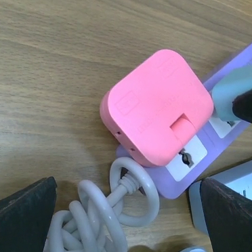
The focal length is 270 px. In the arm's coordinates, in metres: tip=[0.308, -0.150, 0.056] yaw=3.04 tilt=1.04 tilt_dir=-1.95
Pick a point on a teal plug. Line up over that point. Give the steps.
Teal plug: at (245, 83)
Spot straight below the gripper: (115, 182)
Gap right in the image: about 0.064 m
Gap up in the image: about 0.058 m
Image right, in the arm's axes = (cos(yaw), sin(yaw)) = (cos(3.04), sin(3.04)) = (-0.995, 0.101)
Image up, in the arm's axes = (-sin(yaw), cos(yaw)) = (-0.101, -0.995)
Move = gap right * image right + gap up * image up = 0.064 * (-0.995, 0.101) + 0.058 * (-0.101, -0.995) = (-0.070, -0.051) m
Target = tip + move = (0.308, -0.150) + (-0.070, -0.051) = (0.238, -0.201) m
Length of the move = sqrt((-0.070)^2 + (-0.051)^2) = 0.087 m
Lined up before moving (within 0.02 m)? 0.087 >= 0.02, so no
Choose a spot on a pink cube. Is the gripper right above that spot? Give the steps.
Pink cube: at (154, 106)
Spot straight below the gripper: (115, 182)
Gap right in the image: about 0.015 m
Gap up in the image: about 0.044 m
Image right, in the arm's axes = (cos(yaw), sin(yaw)) = (cos(3.04), sin(3.04)) = (-0.995, 0.101)
Image up, in the arm's axes = (-sin(yaw), cos(yaw)) = (-0.101, -0.995)
Move = gap right * image right + gap up * image up = 0.015 * (-0.995, 0.101) + 0.044 * (-0.101, -0.995) = (-0.019, -0.042) m
Target = tip + move = (0.308, -0.150) + (-0.019, -0.042) = (0.289, -0.192) m
Length of the move = sqrt((-0.019)^2 + (-0.042)^2) = 0.046 m
Lined up (within 0.02 m)? 0.046 >= 0.02, so no
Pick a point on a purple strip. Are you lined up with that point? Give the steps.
Purple strip: at (181, 184)
Spot straight below the gripper: (115, 182)
Gap right in the image: about 0.043 m
Gap up in the image: about -0.003 m
Image right, in the arm's axes = (cos(yaw), sin(yaw)) = (cos(3.04), sin(3.04)) = (-0.995, 0.101)
Image up, in the arm's axes = (-sin(yaw), cos(yaw)) = (-0.101, -0.995)
Move = gap right * image right + gap up * image up = 0.043 * (-0.995, 0.101) + (-0.003) * (-0.101, -0.995) = (-0.042, 0.007) m
Target = tip + move = (0.308, -0.150) + (-0.042, 0.007) = (0.266, -0.143) m
Length of the move = sqrt((-0.042)^2 + 0.007^2) = 0.043 m
Lined up (within 0.02 m)? 0.043 >= 0.02, so no
